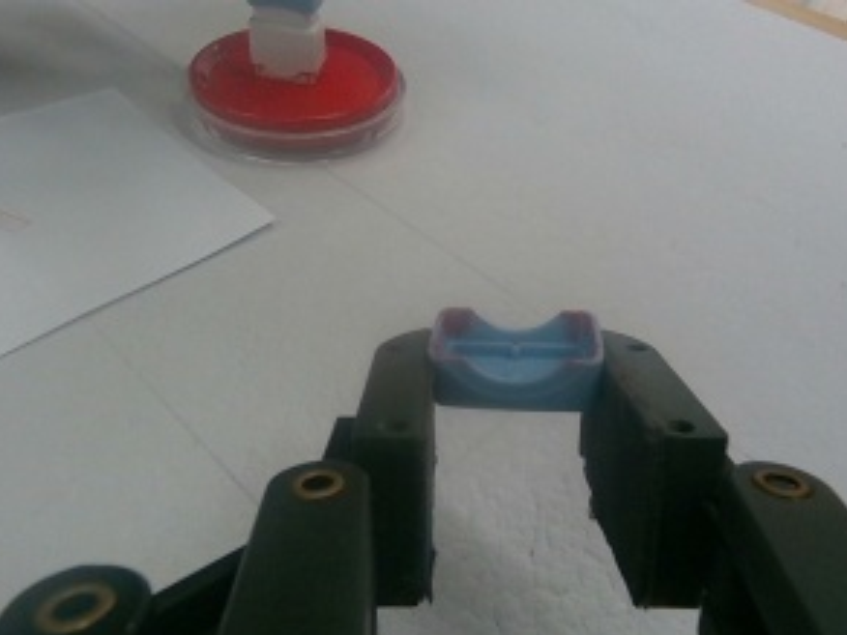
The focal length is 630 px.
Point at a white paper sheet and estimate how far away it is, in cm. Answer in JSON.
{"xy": [39, 210], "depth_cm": 18.8}
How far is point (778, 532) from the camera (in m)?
0.059
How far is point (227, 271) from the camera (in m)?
0.179
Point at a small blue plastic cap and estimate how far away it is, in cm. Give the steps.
Location: (520, 369)
Endpoints: (430, 357), (601, 362)
Size in the image = sqrt((601 - 430)^2 + (362 - 357)^2) = 171 px
Physical size ≈ 2.3 cm
Depth = focal length * physical size / size in the image = 630 * 2.3 / 171 = 8.5 cm
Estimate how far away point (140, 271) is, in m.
0.175
